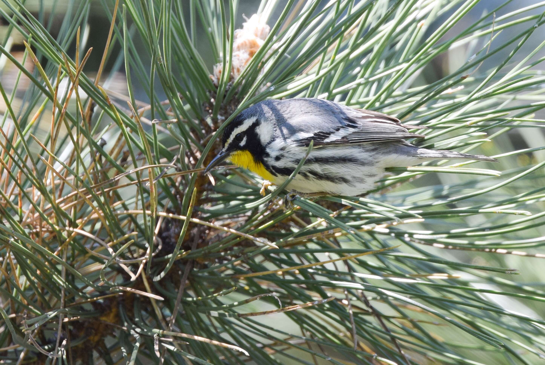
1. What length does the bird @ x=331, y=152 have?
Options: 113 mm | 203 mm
113 mm
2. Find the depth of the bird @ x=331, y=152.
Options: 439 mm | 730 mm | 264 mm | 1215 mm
264 mm
